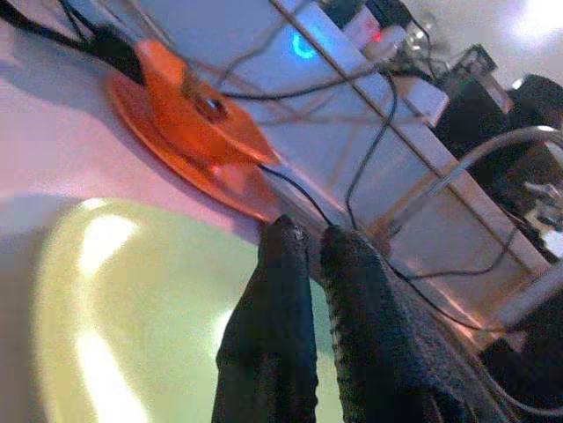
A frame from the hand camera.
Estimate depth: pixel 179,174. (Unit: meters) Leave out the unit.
0.346
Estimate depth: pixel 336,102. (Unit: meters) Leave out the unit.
0.565
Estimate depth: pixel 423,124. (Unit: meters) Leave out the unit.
0.571
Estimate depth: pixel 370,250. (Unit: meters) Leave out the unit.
0.082
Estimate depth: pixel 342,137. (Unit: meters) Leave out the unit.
0.592
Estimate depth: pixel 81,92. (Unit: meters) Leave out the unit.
0.325
